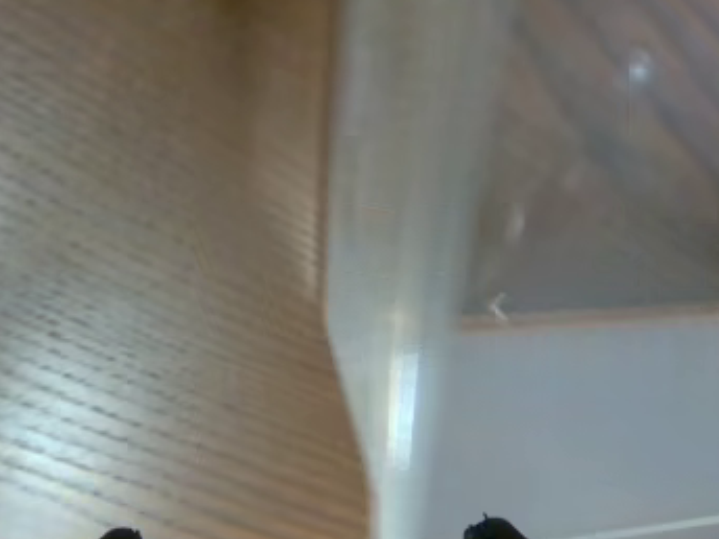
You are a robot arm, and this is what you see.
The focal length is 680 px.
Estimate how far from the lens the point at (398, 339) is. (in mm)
approx. 220 mm
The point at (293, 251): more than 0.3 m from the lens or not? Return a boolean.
false
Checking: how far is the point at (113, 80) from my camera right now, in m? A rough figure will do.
approx. 0.16 m
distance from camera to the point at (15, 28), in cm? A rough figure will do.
approx. 15 cm
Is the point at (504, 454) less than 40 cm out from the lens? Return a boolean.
true
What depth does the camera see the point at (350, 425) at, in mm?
approx. 230 mm
